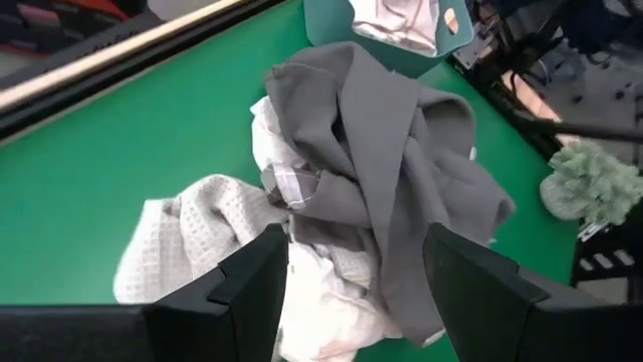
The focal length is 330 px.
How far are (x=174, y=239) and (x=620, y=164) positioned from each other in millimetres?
692

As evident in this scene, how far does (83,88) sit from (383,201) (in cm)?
34.2

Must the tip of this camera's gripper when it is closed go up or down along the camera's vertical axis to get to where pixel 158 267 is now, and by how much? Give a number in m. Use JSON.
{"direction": "down", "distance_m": 0.058}

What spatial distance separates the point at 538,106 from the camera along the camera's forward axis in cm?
76.5

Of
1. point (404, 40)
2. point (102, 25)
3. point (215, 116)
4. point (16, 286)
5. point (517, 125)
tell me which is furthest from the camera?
point (102, 25)

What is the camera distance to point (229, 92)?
437 mm

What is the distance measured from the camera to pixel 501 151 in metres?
0.650

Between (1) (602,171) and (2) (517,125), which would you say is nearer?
(1) (602,171)

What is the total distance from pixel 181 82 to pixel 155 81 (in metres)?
0.030

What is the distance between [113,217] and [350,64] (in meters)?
0.310

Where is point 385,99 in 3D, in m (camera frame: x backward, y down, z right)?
(-0.350, -0.091, 0.065)

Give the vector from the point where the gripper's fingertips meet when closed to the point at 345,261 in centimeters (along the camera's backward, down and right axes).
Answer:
(-23.2, 6.3, 1.1)

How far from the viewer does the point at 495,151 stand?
25.26 inches

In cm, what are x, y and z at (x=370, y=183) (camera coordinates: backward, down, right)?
(-31.3, 0.0, 4.4)

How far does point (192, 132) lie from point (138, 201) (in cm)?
10.4

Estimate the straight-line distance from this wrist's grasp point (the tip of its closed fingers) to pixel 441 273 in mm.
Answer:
30

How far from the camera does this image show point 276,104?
1.082 feet

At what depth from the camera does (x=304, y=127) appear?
336mm

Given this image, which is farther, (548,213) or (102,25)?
(102,25)

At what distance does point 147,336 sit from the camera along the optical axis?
0.117ft

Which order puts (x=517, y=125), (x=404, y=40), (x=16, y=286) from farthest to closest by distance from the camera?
(x=517, y=125), (x=404, y=40), (x=16, y=286)

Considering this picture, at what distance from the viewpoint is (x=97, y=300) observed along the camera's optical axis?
29.5cm

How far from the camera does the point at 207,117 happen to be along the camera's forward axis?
41.0cm

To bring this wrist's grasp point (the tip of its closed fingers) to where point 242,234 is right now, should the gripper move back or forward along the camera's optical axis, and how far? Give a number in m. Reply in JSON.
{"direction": "forward", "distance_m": 0.218}

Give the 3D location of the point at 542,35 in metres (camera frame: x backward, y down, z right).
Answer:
(-0.574, -0.264, 0.388)

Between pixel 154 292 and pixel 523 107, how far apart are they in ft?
2.539
